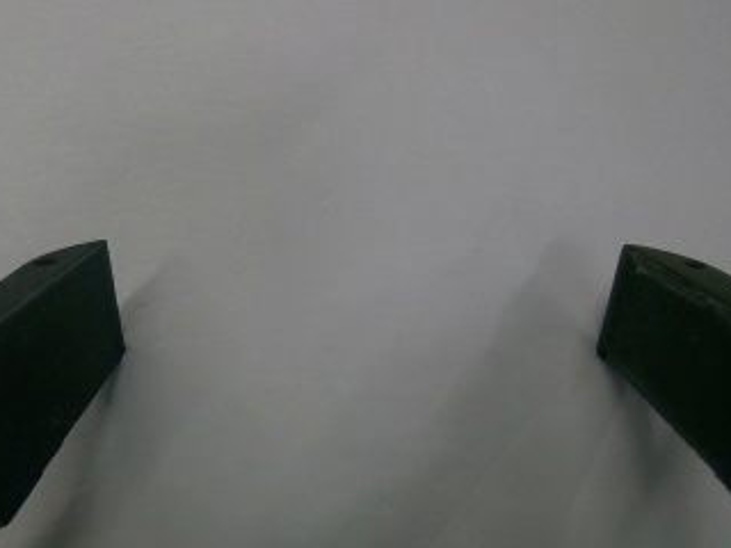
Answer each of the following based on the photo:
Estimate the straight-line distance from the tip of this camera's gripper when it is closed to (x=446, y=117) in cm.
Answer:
4.5

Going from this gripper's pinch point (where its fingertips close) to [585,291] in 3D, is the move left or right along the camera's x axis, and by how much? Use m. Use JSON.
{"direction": "right", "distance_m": 0.045}

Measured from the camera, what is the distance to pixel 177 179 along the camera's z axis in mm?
110

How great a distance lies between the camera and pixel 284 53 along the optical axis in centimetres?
12.7

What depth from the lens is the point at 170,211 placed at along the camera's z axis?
0.106 meters

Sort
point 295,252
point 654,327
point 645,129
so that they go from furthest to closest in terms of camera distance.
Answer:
point 645,129 → point 295,252 → point 654,327

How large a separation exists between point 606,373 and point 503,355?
0.020m

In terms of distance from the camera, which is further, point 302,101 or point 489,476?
point 302,101

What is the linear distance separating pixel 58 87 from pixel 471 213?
105mm

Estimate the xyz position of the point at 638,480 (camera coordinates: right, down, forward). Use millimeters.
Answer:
(49, 38, 93)

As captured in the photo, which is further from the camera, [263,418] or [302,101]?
[302,101]

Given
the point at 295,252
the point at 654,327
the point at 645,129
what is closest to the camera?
the point at 654,327

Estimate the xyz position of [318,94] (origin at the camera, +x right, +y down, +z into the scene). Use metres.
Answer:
(-0.012, -0.044, 0.122)

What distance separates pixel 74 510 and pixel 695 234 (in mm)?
138

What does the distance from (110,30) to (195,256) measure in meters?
0.072

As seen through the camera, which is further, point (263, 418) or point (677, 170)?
point (677, 170)

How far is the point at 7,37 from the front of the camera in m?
0.122

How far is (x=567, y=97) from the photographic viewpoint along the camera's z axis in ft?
0.420

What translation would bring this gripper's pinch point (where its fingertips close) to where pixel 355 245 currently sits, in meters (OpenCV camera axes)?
(-0.004, -0.008, -0.005)

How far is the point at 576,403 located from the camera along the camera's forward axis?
0.322ft

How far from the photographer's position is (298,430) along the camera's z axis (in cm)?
9.1

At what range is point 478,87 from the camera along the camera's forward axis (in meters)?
0.127

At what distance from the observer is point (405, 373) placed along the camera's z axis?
3.83 inches

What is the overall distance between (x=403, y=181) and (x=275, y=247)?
0.033m

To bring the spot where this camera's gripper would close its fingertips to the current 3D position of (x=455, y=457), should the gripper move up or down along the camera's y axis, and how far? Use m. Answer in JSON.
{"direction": "down", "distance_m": 0.032}

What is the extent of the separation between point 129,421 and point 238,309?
2.9cm

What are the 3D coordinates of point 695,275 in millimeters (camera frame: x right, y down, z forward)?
(48, 0, 75)
